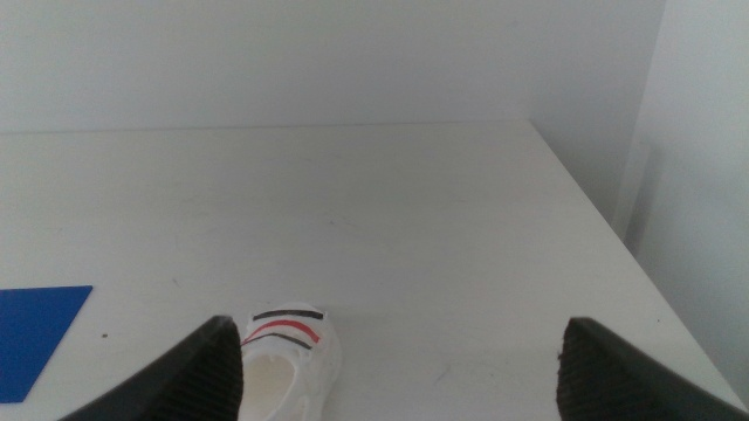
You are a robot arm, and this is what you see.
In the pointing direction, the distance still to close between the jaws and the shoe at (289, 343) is 0.12 m.
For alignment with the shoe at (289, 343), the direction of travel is left.
